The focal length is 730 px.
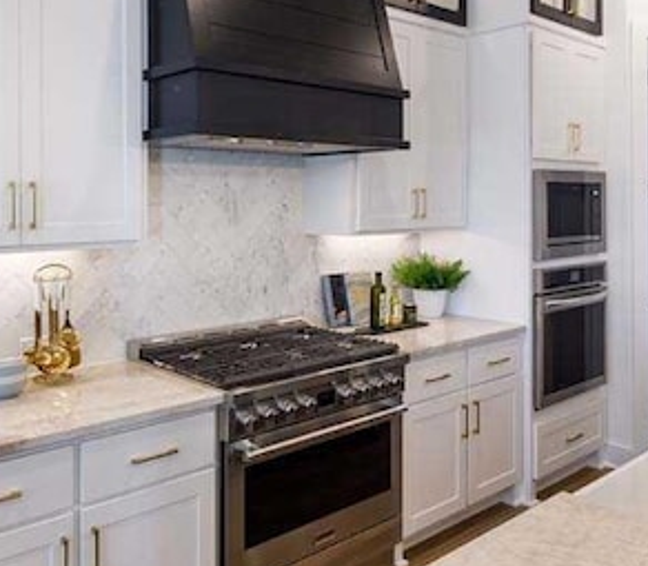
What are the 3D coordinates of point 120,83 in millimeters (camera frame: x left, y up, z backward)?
(701, 685, -2423)

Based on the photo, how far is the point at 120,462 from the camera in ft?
6.93

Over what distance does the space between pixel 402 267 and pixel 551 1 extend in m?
1.59

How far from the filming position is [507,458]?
3.80 m

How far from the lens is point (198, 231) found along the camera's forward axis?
3.02 m

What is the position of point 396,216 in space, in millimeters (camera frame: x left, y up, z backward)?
(-330, 322, -3544)

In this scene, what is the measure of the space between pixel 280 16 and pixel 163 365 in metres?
1.36

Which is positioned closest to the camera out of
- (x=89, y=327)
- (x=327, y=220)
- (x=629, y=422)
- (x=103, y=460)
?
(x=103, y=460)

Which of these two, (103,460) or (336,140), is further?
(336,140)

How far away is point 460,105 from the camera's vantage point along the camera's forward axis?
3.91m

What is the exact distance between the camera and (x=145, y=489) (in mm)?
2182

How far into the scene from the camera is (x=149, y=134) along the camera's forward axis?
2.49 metres

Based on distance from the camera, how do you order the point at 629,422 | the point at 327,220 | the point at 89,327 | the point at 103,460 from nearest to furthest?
the point at 103,460, the point at 89,327, the point at 327,220, the point at 629,422

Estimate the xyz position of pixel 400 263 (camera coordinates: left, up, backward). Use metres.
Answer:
(-0.39, 0.11, -3.91)

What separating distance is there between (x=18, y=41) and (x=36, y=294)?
0.86m

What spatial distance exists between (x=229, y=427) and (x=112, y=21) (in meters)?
1.42

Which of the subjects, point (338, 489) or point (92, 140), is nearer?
point (92, 140)

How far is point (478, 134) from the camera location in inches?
156

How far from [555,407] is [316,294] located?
4.88 feet

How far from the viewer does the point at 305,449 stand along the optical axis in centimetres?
264

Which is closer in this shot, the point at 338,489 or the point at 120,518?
the point at 120,518

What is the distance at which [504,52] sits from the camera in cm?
381

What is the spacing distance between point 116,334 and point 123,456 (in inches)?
28.9
